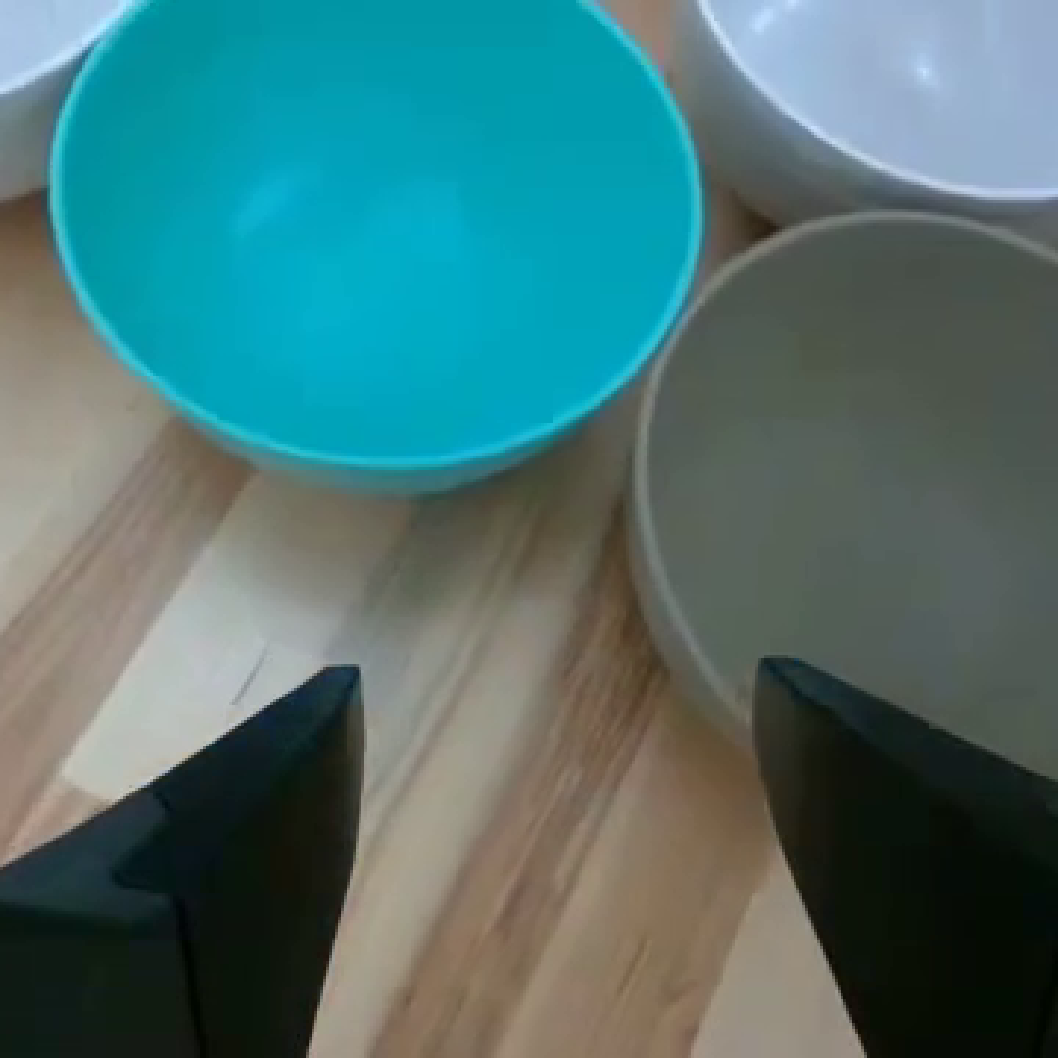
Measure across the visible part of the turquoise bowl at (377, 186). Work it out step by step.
Real size ≈ 14.5 cm
Opposite edges: (60, 246), (697, 246)
Size in the image = 697 − 60 = 637 px
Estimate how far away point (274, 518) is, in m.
0.27
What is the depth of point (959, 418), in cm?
25.5
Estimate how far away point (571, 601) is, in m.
0.27
